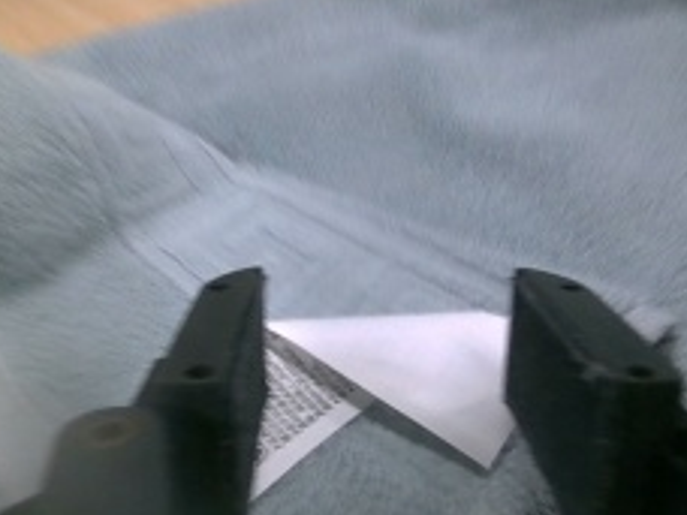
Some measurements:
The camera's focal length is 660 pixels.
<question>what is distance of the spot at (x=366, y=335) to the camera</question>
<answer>162 millimeters</answer>
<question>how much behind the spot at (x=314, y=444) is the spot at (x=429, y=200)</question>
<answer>42 millimeters</answer>
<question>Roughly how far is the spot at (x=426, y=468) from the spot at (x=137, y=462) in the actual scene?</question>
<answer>91 millimeters</answer>
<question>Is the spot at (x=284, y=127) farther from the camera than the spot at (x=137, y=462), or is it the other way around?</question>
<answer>The spot at (x=284, y=127)</answer>
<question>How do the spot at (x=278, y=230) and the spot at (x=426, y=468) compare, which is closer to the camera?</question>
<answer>The spot at (x=426, y=468)</answer>
